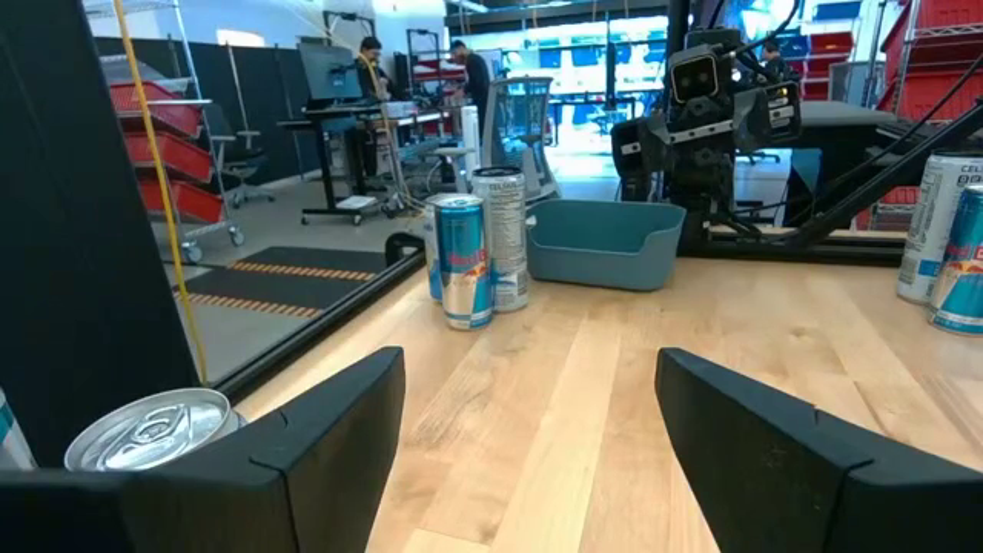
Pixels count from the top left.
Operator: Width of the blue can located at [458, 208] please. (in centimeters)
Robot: 5.5 cm.
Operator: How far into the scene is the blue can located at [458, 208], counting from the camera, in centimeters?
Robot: 52.5 cm.
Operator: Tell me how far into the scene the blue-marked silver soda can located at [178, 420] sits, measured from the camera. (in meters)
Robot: 0.204 m.
